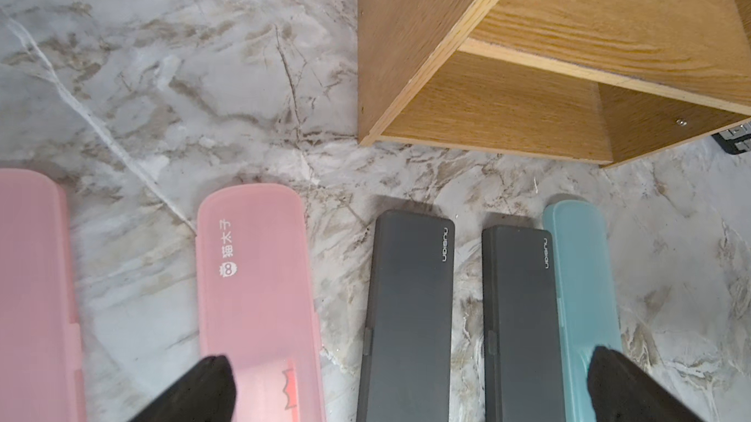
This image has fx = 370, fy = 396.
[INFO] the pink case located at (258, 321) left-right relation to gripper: left
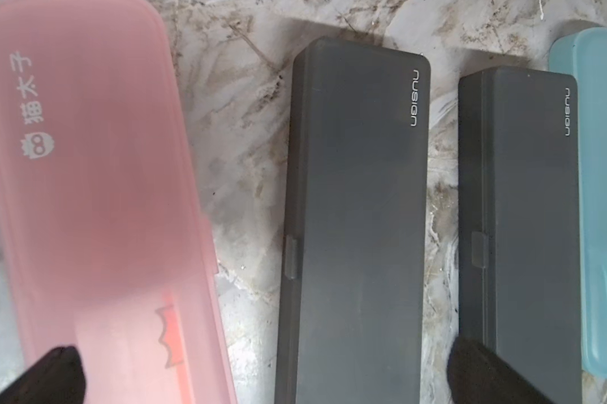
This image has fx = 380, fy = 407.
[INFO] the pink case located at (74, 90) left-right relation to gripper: left
